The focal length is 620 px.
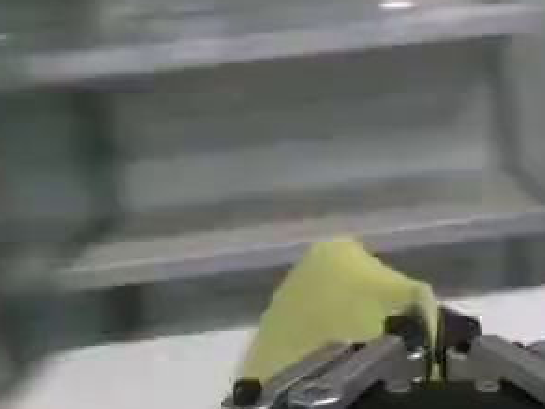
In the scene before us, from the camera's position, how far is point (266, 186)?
4.811ft

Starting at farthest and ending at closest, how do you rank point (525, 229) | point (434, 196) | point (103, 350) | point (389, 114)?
1. point (389, 114)
2. point (434, 196)
3. point (525, 229)
4. point (103, 350)

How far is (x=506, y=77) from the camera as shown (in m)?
1.328

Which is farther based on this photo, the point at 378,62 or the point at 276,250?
the point at 378,62

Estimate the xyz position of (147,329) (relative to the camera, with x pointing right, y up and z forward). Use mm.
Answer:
(-275, -288, 1513)

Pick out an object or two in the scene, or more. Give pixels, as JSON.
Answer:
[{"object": "yellow-green fabric", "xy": [339, 300]}]

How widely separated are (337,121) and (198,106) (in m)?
0.317

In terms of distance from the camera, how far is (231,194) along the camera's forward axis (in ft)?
4.844

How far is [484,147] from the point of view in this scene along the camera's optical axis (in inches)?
55.09

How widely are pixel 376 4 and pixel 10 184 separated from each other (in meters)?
0.834

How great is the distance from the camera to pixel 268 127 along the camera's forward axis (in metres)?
1.436

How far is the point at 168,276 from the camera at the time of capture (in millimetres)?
1138

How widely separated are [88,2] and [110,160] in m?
0.349

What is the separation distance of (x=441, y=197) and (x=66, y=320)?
747mm

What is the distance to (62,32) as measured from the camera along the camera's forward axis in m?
1.342

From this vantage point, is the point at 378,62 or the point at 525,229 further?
the point at 378,62

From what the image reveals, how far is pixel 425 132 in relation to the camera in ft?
4.615

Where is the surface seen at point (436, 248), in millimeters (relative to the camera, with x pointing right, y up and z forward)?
(392, -106, 1434)
